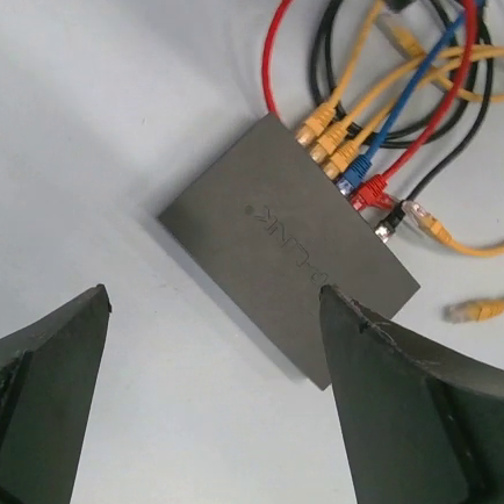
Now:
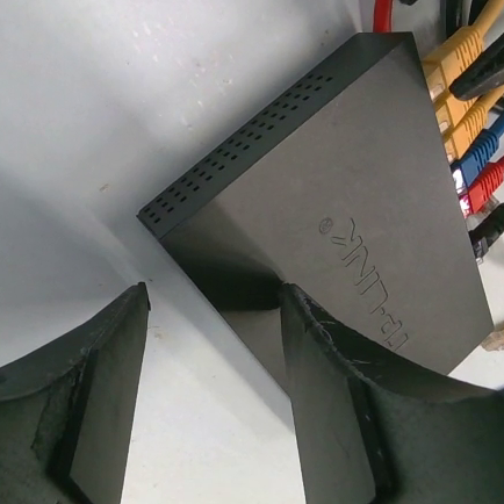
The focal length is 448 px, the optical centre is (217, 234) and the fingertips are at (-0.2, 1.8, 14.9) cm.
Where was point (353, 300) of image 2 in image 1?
[283, 256]
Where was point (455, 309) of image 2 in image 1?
[369, 267]
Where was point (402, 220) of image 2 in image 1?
[301, 206]
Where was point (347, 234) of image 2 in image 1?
[265, 214]
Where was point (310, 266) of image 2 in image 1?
[245, 233]
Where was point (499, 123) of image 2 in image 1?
[369, 151]
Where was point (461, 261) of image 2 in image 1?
[363, 234]
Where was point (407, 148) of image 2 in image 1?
[290, 167]
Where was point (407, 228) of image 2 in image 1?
[306, 211]
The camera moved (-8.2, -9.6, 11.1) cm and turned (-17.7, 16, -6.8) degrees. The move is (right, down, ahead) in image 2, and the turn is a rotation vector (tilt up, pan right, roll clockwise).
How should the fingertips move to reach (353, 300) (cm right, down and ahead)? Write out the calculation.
In image 1: (283, 256)
Lens distortion: small
Corrected for the turn = (283, 256) rotated by (17.7, -16, 6.8) degrees = (162, 115)
Parallax in x = 162 - 353 = -191 px
Pixels from centre = 162 - 217 = -55 px
Depth = (focal length * move right - pixels from centre * move ahead) / parallax = (448 * (-8.2) - (-55) * 11.1) / (-191) = (-3673.6 - (-610.5)) / (-191) = -3063.1 / (-191) = 16.0 cm
Right of the camera = (x - centre x) * depth / focal length = (353 - 217) * 16.0 / 448 = 4.9 cm
Down from the camera = (y - centre y) * depth / focal length = (300 - 234) * 16.0 / 448 = 2.4 cm
Offset = (right, down, depth) - fingertips = (4.9, 2.4, 16.0) - (-0.2, 1.8, 14.9) = (5.1, 0.6, 1.1) cm
Between the fingers? no
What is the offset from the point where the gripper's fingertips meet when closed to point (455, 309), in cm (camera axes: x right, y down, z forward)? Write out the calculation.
In image 1: (369, 267)
Lens distortion: small
Corrected for the turn = (369, 267) rotated by (17.7, -16, 6.8) degrees = (243, 138)
Parallax in x = 243 - 455 = -212 px
Pixels from centre = 243 - 217 = 26 px
Depth = (focal length * move right - pixels from centre * move ahead) / parallax = (448 * (-8.2) - 26 * 11.1) / (-212) = (-3673.6 - 288.6) / (-212) = -3962.2 / (-212) = 18.7 cm
Right of the camera ≈ 10.1 cm
Down from the camera ≈ 3.2 cm
Offset = (right, down, depth) - fingertips = (10.1, 3.2, 18.7) - (-0.2, 1.8, 14.9) = (10.3, 1.4, 3.8) cm
Between the fingers? no
